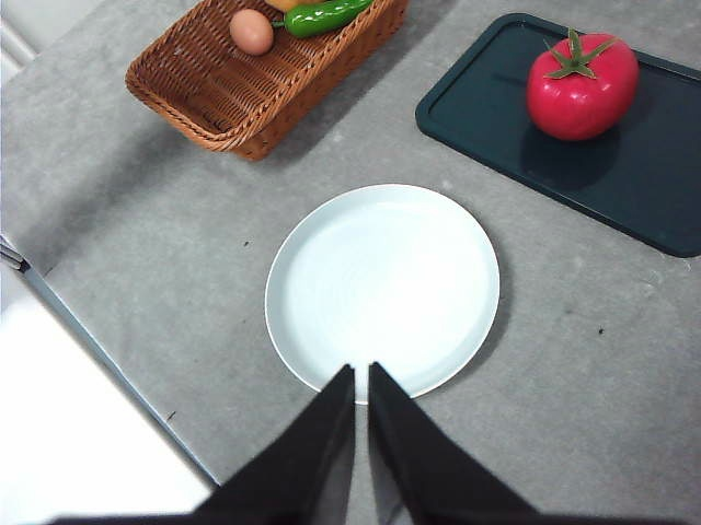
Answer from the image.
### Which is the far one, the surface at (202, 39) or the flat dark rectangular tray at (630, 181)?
The surface at (202, 39)

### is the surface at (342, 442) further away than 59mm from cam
Yep

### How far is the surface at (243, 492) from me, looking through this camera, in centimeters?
About 7.1cm

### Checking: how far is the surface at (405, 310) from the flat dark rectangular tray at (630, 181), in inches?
About 7.9in

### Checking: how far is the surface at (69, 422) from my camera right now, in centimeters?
About 41.6cm

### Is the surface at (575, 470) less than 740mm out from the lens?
Yep

